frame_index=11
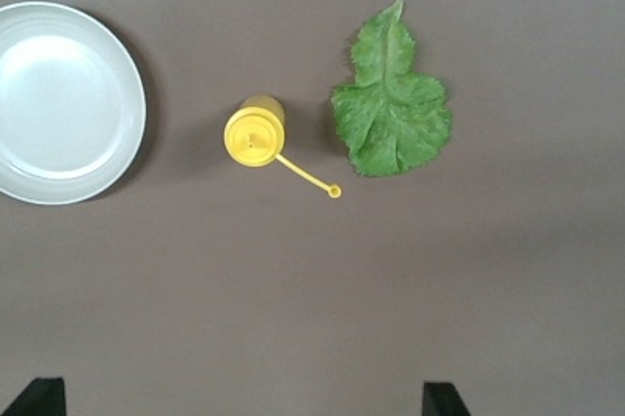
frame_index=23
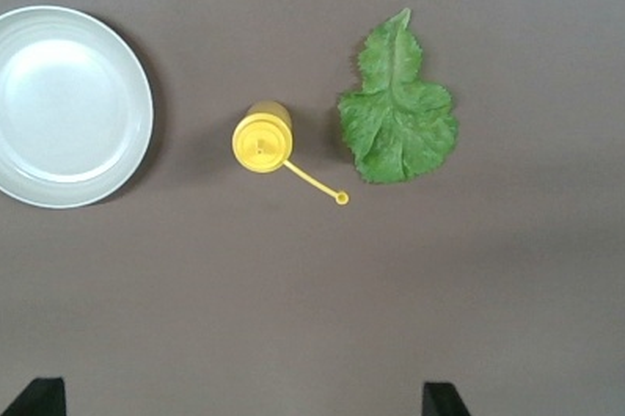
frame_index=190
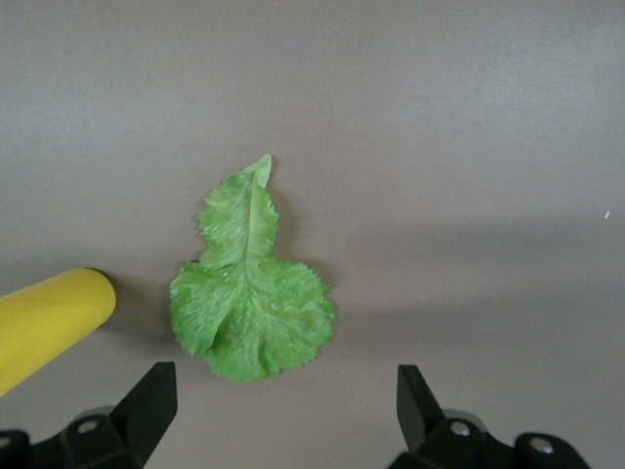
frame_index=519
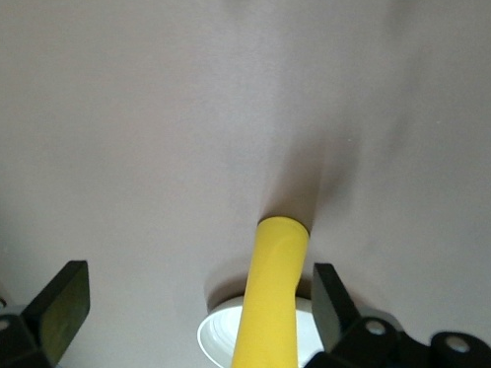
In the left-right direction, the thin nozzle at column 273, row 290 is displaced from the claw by 4.2 cm to the right.
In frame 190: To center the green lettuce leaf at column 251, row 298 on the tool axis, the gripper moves 3.5 cm to the left and 0.1 cm up.
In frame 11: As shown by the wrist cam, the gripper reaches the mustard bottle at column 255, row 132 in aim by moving up.
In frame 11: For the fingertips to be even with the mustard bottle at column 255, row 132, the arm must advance 31.3 cm.
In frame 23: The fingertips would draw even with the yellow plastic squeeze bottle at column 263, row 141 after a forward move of 31.5 cm.
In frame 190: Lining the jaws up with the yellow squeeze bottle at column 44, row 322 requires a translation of 14.2 cm to the left and 0.5 cm up.
